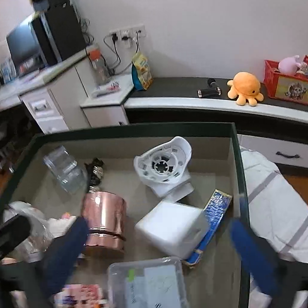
- 0.4 metres: is the dark-rimmed cardboard box at pixel (234, 149) farther than that from the camera? Return a boolean.
- false
- Tell me the distance from the camera to the spot at (202, 223). Measure in m. Reply in plain English.
- It's about 0.138 metres away.
- Compute the depth of the block model at pixel (84, 307) in camera coordinates. Measure in m. Reply in plain English.
- Close to 0.104 metres.
